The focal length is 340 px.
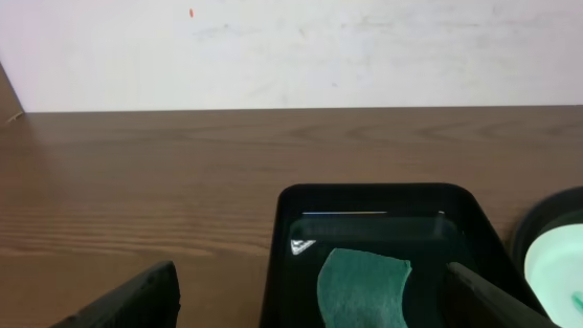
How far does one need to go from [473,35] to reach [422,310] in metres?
0.462

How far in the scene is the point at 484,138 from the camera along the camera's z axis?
491mm

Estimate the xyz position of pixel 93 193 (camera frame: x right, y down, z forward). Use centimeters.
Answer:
(-24.3, 3.6, 42.9)

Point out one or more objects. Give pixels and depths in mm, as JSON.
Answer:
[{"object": "sponge", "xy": [364, 301], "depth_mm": 241}]

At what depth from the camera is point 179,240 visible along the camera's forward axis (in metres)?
0.349

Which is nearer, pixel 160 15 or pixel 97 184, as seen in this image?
pixel 97 184

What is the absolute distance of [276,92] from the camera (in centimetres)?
60.6

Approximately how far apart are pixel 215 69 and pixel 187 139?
0.460ft

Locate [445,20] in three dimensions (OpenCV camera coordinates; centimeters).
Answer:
(24.4, -22.7, 52.1)

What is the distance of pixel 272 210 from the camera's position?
38.0cm

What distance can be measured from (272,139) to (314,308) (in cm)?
29.8

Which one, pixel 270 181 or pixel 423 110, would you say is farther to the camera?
pixel 423 110

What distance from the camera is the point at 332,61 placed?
1.864 feet

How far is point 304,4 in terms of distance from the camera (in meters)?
0.525

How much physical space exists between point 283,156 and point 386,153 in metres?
0.145

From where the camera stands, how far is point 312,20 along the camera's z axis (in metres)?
0.536

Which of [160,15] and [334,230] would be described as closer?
[334,230]

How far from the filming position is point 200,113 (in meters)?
0.622
